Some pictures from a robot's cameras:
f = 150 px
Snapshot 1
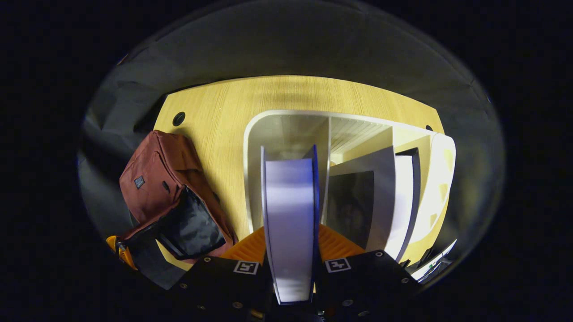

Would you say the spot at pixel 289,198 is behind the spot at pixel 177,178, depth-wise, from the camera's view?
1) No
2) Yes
1) No
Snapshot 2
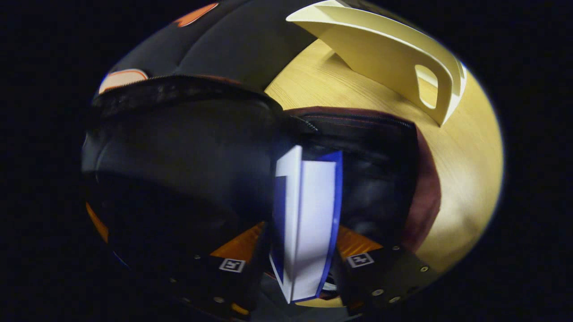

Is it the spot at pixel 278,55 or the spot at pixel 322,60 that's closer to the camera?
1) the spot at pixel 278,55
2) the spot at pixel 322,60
2) the spot at pixel 322,60
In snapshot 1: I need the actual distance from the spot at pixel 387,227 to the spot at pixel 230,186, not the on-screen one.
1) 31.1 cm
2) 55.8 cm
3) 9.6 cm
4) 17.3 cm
1) 31.1 cm
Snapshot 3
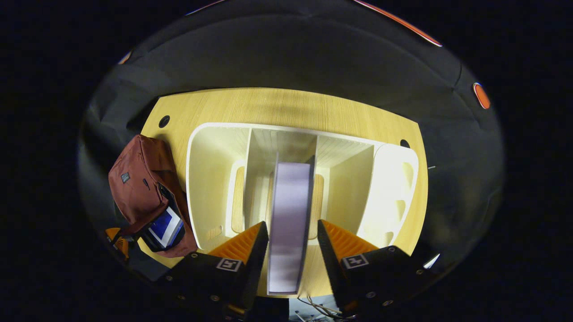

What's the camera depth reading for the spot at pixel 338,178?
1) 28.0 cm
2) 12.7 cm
1) 28.0 cm
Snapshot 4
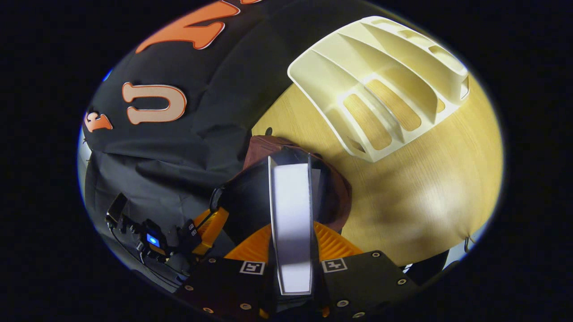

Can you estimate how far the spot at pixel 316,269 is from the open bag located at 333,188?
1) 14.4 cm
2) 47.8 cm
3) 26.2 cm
3) 26.2 cm
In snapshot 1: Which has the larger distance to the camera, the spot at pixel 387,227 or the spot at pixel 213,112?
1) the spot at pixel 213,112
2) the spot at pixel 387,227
1) the spot at pixel 213,112
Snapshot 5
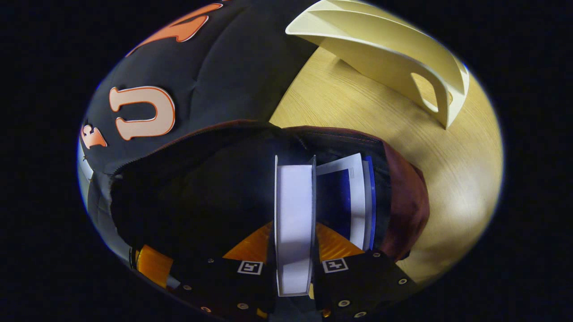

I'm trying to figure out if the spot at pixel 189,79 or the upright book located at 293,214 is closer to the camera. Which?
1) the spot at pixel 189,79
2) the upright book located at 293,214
2) the upright book located at 293,214
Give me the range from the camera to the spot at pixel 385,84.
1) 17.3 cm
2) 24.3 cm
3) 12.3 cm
1) 17.3 cm
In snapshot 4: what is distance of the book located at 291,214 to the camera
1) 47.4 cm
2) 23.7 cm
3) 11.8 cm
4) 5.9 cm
3) 11.8 cm
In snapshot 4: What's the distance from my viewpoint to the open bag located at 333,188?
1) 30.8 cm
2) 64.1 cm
1) 30.8 cm
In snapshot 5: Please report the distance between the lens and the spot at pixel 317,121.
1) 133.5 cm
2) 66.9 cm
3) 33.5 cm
3) 33.5 cm
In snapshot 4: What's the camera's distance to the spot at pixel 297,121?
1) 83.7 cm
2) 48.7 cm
2) 48.7 cm
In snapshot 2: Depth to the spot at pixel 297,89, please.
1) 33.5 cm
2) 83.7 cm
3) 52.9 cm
1) 33.5 cm
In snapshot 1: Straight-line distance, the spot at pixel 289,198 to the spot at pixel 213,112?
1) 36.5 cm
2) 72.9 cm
1) 36.5 cm
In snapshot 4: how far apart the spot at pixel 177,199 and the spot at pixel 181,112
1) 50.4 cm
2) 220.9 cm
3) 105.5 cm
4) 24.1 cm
1) 50.4 cm
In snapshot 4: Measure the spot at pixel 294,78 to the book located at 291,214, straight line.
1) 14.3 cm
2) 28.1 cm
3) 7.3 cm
2) 28.1 cm
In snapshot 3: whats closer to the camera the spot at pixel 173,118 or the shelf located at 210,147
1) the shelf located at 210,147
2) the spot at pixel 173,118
1) the shelf located at 210,147
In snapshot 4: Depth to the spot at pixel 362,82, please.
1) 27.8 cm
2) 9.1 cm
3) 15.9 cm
1) 27.8 cm
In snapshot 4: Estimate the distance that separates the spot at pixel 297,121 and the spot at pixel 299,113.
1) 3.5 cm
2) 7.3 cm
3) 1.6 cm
1) 3.5 cm
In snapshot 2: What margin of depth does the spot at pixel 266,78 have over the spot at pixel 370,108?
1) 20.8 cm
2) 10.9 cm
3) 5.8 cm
1) 20.8 cm
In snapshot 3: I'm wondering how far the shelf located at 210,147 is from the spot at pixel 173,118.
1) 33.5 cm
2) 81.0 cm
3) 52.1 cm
1) 33.5 cm
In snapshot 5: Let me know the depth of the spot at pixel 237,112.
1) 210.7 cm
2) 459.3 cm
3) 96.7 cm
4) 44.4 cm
4) 44.4 cm
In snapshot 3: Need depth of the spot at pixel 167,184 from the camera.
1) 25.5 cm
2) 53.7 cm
1) 25.5 cm
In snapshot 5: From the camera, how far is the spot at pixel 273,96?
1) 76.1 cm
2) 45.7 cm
2) 45.7 cm
